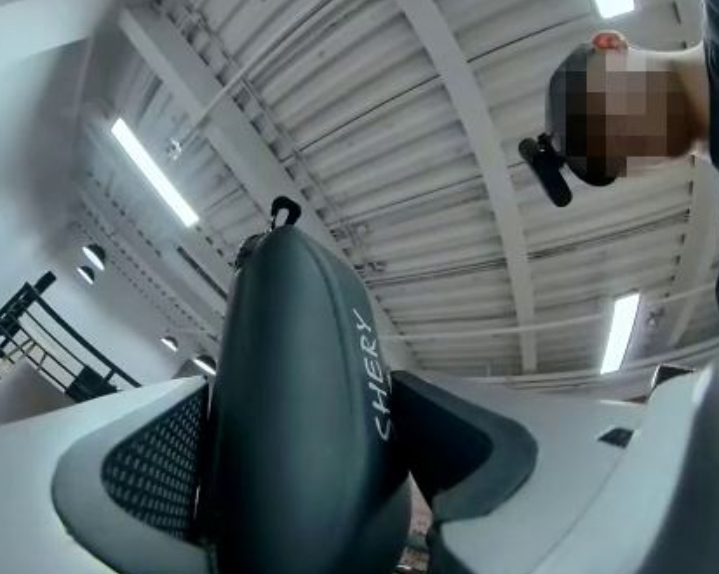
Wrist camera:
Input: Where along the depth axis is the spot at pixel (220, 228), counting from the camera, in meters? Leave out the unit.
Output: 3.098
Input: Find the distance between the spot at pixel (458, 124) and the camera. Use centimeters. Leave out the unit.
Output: 159.2
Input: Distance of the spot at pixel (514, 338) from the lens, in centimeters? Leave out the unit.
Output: 321.4
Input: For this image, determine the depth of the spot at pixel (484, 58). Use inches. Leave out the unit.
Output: 48.2
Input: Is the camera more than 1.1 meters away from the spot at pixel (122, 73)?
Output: Yes.
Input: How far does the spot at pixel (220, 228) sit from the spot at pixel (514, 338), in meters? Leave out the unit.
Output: 4.058
